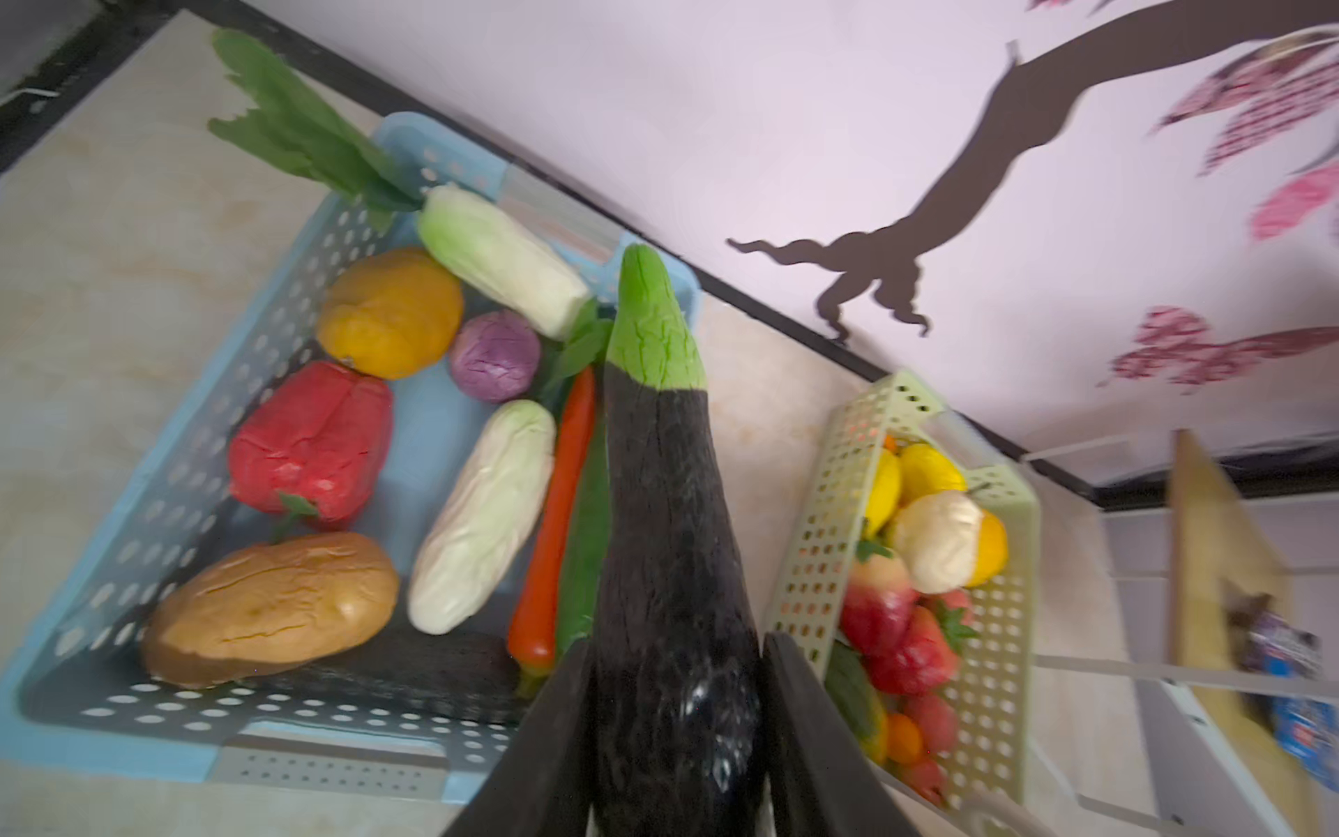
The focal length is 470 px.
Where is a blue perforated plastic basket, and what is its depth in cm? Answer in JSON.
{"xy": [337, 745], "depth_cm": 19.0}
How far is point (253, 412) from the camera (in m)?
0.23
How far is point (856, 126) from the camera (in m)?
0.34
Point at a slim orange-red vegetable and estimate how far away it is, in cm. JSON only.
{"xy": [532, 637], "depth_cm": 24.4}
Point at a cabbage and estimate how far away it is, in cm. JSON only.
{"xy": [476, 239], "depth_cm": 27.9}
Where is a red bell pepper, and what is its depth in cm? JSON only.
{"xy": [309, 448], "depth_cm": 22.2}
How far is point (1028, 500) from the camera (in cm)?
46.1
